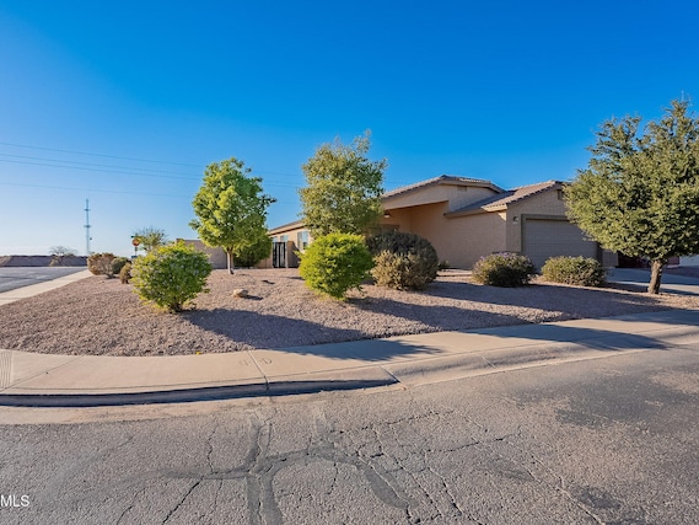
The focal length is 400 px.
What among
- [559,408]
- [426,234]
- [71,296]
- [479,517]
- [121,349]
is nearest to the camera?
[479,517]

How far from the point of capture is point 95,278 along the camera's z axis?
57.7ft

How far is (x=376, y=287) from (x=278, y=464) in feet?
28.8

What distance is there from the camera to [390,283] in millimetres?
11421

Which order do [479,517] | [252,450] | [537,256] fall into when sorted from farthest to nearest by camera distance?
[537,256] > [252,450] > [479,517]

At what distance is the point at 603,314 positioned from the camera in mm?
10112

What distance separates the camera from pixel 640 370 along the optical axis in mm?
5886

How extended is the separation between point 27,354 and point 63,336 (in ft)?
2.90

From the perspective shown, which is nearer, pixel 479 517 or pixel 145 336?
pixel 479 517

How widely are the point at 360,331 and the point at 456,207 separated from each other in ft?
53.3

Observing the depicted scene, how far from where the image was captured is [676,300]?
12.3 m

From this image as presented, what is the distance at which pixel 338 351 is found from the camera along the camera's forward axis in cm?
641

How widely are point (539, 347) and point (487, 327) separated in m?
1.59

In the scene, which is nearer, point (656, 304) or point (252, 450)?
point (252, 450)

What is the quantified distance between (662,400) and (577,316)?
17.3ft

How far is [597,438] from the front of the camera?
3.76 metres

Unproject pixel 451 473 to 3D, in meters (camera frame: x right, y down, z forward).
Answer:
(0.77, 1.61, 3.10)

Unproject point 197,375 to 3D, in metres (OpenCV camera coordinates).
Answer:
(-1.94, 1.44, 5.04)

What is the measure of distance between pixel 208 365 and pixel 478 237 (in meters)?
17.4

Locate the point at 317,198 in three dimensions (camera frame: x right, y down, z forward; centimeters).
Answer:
(-111, -220, 1379)

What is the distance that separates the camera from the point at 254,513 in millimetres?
2578

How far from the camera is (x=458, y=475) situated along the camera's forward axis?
308 centimetres

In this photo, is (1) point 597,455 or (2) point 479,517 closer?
(2) point 479,517
